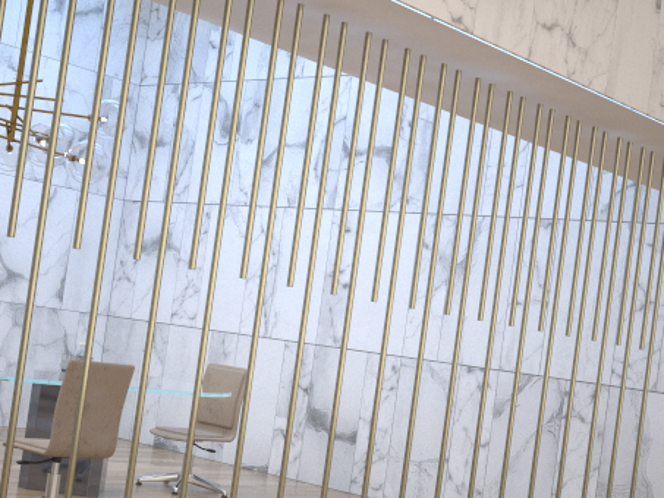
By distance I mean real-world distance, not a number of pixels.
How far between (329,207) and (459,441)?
2593mm

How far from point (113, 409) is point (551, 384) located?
3.91 m

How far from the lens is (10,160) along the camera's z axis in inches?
361

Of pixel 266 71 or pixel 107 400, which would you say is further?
pixel 266 71

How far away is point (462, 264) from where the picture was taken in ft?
35.8

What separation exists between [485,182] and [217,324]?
3287 millimetres

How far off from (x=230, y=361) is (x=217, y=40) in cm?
331

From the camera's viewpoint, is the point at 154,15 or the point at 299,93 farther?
the point at 154,15

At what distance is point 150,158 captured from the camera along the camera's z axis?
4.10 meters

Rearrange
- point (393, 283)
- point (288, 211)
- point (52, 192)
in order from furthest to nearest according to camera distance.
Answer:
point (52, 192)
point (288, 211)
point (393, 283)

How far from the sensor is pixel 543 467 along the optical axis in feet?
33.2

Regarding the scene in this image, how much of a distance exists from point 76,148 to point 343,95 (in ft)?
13.8

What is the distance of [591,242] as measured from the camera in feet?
20.2

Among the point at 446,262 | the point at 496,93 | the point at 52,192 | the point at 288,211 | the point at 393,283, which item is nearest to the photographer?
the point at 393,283

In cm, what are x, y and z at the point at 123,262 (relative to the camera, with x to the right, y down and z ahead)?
(-222, 15, 1377)

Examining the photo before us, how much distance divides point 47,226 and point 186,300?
5.35 ft

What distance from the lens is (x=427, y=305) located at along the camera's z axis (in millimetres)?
5235

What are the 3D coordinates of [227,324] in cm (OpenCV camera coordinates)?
(-102, 74, 1263)

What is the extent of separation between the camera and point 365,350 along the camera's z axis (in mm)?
11453

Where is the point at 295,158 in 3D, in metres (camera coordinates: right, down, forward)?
(-0.35, -0.85, 12.35)

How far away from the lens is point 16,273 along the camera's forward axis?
509 inches

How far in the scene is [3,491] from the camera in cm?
374
